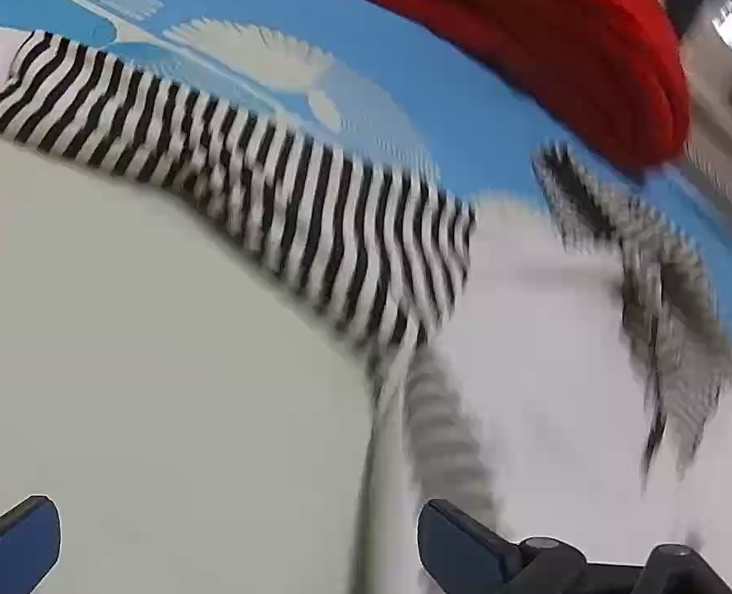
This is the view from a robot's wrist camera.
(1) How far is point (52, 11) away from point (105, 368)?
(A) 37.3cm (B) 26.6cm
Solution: (A) 37.3cm
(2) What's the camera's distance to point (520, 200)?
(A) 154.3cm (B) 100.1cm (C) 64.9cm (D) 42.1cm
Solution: (C) 64.9cm
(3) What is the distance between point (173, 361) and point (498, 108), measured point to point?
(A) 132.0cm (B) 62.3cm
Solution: (B) 62.3cm
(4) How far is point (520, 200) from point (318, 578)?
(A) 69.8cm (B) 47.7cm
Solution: (B) 47.7cm
